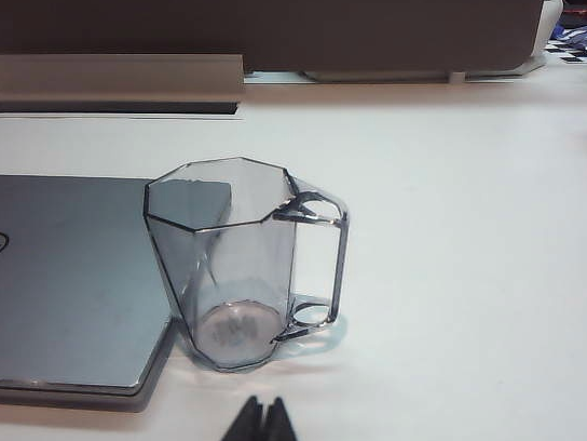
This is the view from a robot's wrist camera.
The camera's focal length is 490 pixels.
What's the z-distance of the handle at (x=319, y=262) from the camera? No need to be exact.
15 inches.
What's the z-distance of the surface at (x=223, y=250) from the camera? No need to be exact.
9 inches.
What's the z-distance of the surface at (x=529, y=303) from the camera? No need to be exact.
13 inches.
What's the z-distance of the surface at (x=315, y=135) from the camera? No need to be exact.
23 inches.
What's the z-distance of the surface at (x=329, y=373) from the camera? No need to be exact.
11 inches.
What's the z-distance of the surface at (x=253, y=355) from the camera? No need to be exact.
11 inches.
